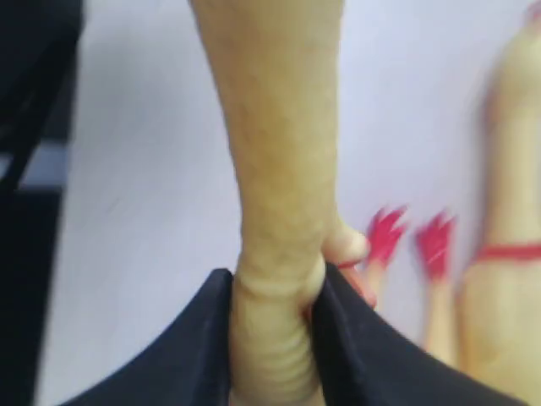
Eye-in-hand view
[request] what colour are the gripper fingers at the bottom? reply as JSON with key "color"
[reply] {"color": "black"}
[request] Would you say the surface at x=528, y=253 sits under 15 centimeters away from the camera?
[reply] no
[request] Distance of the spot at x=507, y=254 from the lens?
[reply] 28.8 centimeters
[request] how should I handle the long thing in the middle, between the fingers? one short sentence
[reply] Squeeze it gently, since it looks soft and rubbery and may bend.
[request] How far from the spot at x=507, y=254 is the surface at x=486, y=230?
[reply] 2.5 centimeters
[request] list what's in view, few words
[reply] rubber chicken-like toys, gripper fingers, pale surface
